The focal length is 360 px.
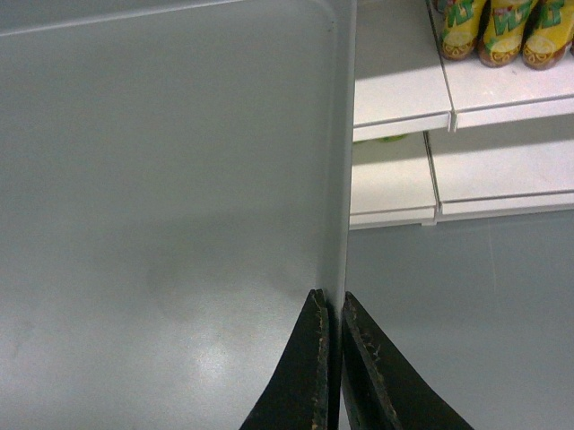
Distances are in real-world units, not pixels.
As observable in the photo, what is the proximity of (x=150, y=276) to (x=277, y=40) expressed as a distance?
104mm

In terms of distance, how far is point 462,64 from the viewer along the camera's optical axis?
2.218 ft

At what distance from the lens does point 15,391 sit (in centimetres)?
12.5

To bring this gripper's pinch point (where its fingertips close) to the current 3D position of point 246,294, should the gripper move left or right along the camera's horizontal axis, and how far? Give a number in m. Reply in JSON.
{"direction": "left", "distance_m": 0.023}

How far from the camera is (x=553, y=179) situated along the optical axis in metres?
0.784

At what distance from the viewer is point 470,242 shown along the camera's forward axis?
90.2 cm

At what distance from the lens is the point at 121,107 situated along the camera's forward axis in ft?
0.487

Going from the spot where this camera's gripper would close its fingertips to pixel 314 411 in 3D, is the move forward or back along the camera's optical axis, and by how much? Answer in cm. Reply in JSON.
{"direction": "back", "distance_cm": 4.1}

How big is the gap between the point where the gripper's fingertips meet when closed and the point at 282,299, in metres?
0.014

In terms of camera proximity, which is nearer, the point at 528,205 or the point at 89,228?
the point at 89,228

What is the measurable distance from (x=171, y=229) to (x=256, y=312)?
0.042 meters

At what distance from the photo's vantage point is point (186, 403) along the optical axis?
10.2 cm

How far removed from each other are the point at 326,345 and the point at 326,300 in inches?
0.62

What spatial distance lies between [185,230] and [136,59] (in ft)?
0.286

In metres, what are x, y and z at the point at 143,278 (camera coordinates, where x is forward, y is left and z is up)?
(0.118, 0.050, -0.019)

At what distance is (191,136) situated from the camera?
0.134m

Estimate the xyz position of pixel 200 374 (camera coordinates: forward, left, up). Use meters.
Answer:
(0.104, 0.027, -0.045)

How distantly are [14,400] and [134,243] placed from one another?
0.228 feet

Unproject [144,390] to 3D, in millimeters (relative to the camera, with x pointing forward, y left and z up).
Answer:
(105, 44, -50)

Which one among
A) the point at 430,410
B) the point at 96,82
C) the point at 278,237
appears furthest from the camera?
the point at 96,82

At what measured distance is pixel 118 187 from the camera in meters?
0.131

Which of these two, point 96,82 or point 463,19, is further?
point 463,19

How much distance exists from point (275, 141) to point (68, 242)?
0.274 feet

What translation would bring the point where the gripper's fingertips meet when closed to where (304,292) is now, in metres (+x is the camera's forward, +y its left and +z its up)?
(0.008, 0.006, 0.001)

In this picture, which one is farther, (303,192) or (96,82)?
(96,82)

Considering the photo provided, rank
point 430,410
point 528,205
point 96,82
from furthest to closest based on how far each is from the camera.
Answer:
point 528,205 → point 96,82 → point 430,410

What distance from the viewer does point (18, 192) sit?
0.485 feet
